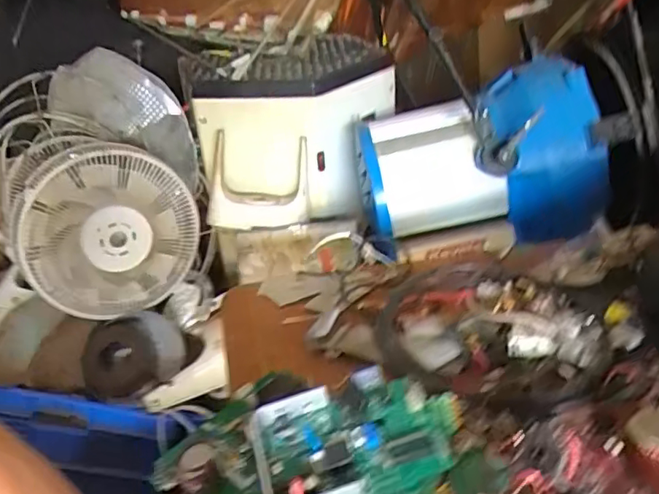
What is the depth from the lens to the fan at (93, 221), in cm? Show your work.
Opposite edges: (10, 231), (200, 231)
True span parallel to the image plane: about 37.7 cm
Span in the image = 200 - 10 = 190 px
Focal length: about 560 px
Depth = focal length * true span / span in the image = 560 * 37.7 / 190 = 111.1 cm
